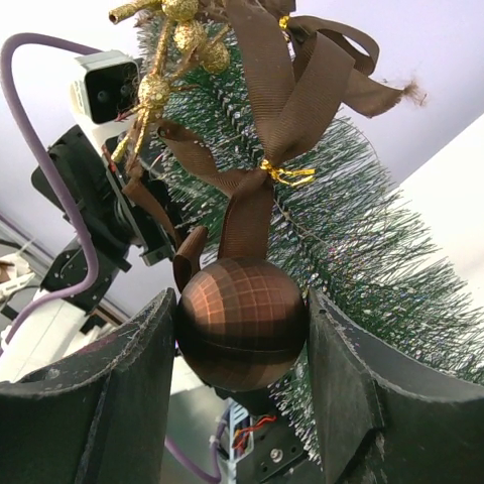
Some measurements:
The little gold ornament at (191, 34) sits 15 centimetres from the camera.
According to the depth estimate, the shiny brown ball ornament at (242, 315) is 12 centimetres from the camera.
